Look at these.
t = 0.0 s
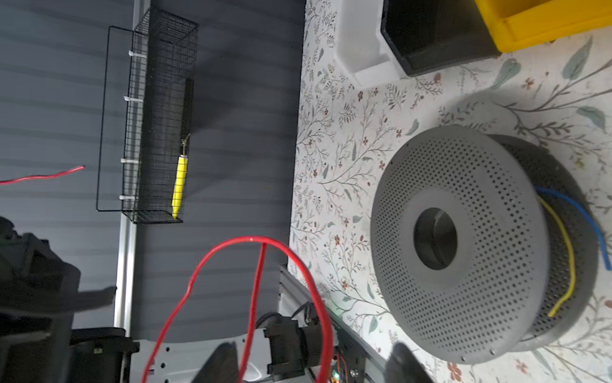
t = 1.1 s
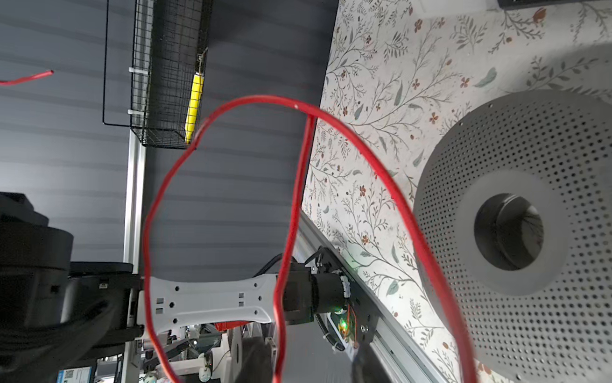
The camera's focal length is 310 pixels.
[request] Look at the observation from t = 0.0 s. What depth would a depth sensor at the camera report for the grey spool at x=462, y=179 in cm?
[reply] ~26.9 cm
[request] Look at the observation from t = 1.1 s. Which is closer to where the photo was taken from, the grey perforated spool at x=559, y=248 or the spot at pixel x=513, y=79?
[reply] the grey perforated spool at x=559, y=248
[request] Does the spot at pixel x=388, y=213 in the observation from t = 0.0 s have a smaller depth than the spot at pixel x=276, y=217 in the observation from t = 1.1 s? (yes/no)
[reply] yes
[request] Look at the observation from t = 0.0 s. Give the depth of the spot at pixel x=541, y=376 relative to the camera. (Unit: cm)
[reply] ~26.7 cm
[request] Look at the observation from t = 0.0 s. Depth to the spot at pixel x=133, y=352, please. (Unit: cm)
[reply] ~39.3 cm
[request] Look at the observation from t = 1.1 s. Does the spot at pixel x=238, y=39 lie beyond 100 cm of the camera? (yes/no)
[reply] no
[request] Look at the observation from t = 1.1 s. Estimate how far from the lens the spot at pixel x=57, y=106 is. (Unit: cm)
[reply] ~59.4 cm
